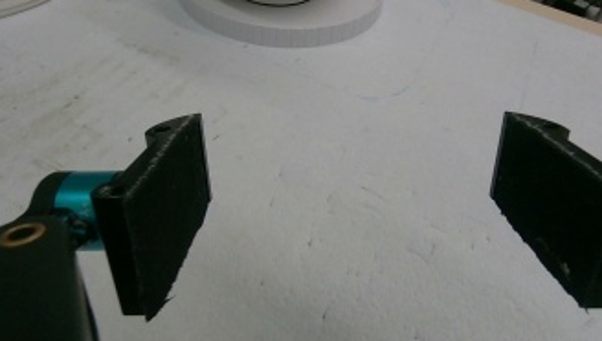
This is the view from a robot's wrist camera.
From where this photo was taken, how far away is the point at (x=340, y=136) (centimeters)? Estimated at 22.6 centimeters.
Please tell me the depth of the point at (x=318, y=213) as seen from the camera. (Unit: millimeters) Maybe 192 millimeters.
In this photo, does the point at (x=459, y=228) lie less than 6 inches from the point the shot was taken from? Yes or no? No.
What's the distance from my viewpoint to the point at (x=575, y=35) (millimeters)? The depth is 320 millimeters.
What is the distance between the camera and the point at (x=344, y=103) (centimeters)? Roughly 24.4 centimeters from the viewpoint.
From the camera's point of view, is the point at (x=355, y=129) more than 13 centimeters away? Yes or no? Yes.
